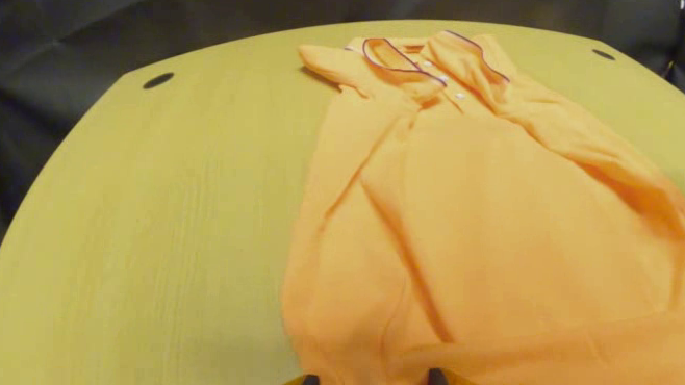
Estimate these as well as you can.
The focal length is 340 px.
Question: Tell me the distance from the viewpoint to the pale wooden desk near [141, 268]. A rough figure will do. Use a full sentence.
Answer: The distance between the lens and the pale wooden desk near [141, 268] is 202 mm.

Question: What's the camera's distance to the spot at [189, 122]? A rough figure will do. Use a full sentence.
Answer: From the viewpoint of this photo, the spot at [189, 122] is 352 mm away.

Question: Depth reading at the spot at [582, 49]? A rough figure will do. Use a full sentence.
Answer: The spot at [582, 49] lies at roughly 507 mm from the camera.

Question: How far is the spot at [181, 335] from me, looking through this camera? A rough figure will do. Use a full sentence.
Answer: Judging by eye, the spot at [181, 335] is 163 mm from the camera.

Question: depth from camera for the spot at [138, 279]
A rough figure will do. Use a full sentence.
Answer: The camera's distance to the spot at [138, 279] comes out to 196 mm.

Question: How far does the pale wooden desk near [141, 268] sit from the spot at [283, 36]? A rough figure will do. Use a full sentence.
Answer: The Euclidean distance from the spot at [283, 36] to the pale wooden desk near [141, 268] measures 534 mm.

